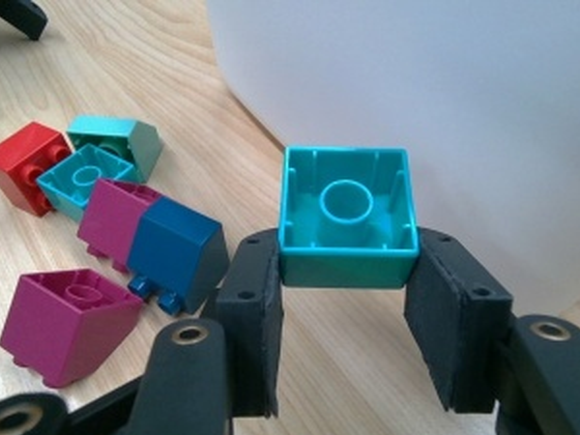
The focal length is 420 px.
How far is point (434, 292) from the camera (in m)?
0.09
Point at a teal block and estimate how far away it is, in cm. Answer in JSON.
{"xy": [347, 231], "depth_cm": 9.8}
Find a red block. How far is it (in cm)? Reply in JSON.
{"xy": [33, 149], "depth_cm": 19.2}
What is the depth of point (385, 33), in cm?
12.4
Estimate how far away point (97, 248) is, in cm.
18.1
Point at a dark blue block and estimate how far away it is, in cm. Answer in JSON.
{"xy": [178, 256], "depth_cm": 16.4}
